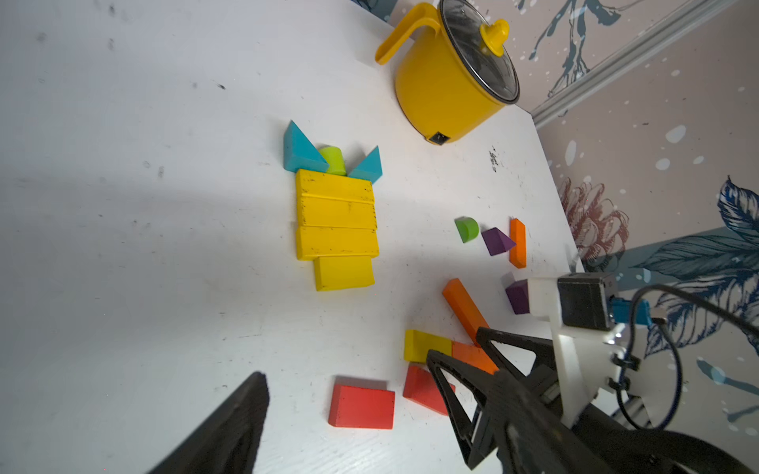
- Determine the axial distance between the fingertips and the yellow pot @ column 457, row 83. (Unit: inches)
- 13.5 inches
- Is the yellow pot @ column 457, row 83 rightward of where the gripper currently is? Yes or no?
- yes
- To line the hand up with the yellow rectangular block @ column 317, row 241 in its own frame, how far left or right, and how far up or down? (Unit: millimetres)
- left 60 millimetres; down 39 millimetres
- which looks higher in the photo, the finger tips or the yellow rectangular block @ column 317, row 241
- the yellow rectangular block @ column 317, row 241
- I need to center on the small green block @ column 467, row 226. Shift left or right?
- right
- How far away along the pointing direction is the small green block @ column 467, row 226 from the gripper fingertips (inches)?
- 12.2 inches
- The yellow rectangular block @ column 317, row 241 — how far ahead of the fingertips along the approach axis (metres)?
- 0.170 metres
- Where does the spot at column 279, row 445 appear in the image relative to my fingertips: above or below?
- below
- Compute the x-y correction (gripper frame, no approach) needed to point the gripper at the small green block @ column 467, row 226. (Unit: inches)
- right 5.5 inches; down 3.6 inches
